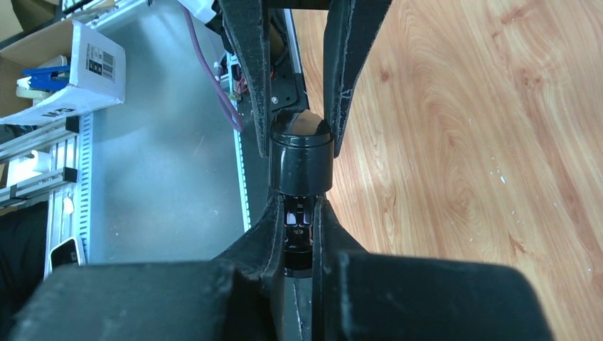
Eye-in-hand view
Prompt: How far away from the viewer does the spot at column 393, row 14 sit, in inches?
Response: I'd say 17.4in.

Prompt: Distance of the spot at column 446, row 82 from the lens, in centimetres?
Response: The spot at column 446, row 82 sits about 39.5cm away.

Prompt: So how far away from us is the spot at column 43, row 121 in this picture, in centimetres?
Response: Depth: 64.1cm.

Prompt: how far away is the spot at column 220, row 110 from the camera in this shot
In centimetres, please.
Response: I'd estimate 52.0cm.

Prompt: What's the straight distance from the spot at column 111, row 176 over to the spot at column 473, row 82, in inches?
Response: roughly 24.8in

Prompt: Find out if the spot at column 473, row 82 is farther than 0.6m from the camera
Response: No.

